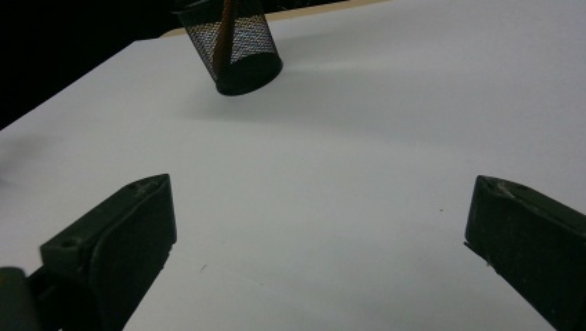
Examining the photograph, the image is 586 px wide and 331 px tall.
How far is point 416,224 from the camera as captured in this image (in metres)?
0.161

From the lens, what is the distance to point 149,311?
0.173 metres

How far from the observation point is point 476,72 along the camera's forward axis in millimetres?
233

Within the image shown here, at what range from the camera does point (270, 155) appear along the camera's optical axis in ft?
0.786

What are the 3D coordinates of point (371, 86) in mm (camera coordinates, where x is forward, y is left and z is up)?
(264, -69, 69)

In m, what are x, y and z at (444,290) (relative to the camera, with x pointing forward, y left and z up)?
(0.134, -0.068, -0.057)

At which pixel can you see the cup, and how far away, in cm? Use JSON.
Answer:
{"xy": [235, 44], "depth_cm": 29.2}

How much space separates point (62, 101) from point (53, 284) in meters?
0.583

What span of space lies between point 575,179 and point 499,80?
9.7 cm

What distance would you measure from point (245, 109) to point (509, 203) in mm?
263

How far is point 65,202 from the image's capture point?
28.2 centimetres

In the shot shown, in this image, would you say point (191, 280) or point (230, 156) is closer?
point (191, 280)

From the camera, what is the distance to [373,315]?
0.136 meters

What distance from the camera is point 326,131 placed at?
0.782ft

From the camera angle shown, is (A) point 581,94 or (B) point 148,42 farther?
(B) point 148,42

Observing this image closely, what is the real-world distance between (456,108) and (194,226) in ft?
0.667

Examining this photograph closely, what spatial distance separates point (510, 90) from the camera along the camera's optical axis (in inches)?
8.20

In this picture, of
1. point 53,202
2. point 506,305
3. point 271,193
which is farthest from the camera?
point 53,202
